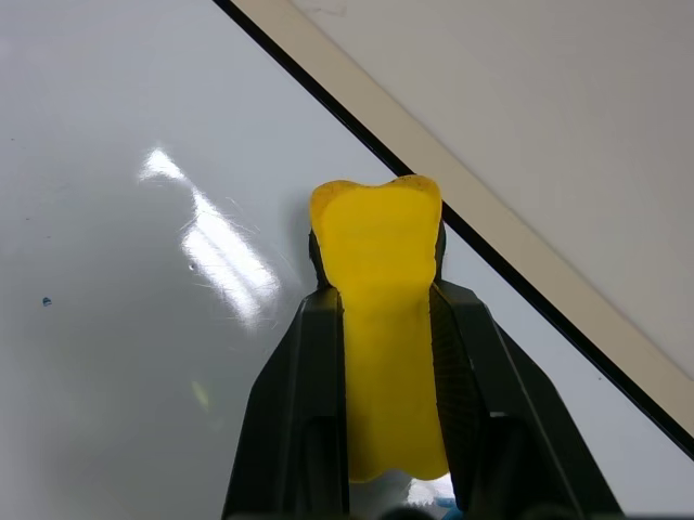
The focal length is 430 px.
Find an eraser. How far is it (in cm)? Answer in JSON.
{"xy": [376, 228], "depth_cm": 10.0}
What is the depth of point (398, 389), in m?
0.09
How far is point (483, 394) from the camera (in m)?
0.06
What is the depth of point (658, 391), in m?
0.12
